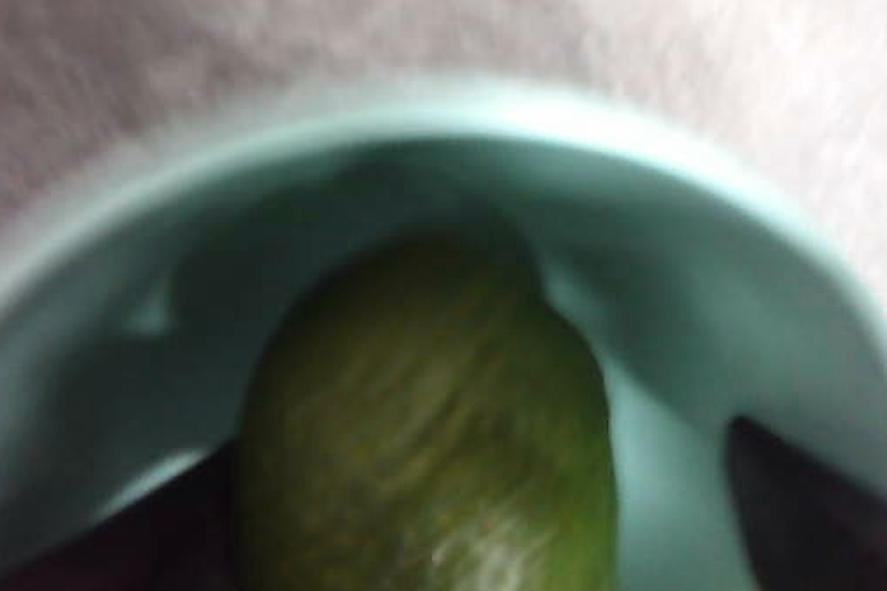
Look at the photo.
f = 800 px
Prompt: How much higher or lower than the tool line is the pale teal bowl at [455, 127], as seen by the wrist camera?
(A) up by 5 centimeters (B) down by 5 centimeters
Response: (A) up by 5 centimeters

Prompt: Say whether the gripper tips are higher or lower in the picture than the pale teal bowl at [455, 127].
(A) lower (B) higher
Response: (A) lower

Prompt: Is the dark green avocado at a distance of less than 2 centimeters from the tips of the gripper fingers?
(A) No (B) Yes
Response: (A) No

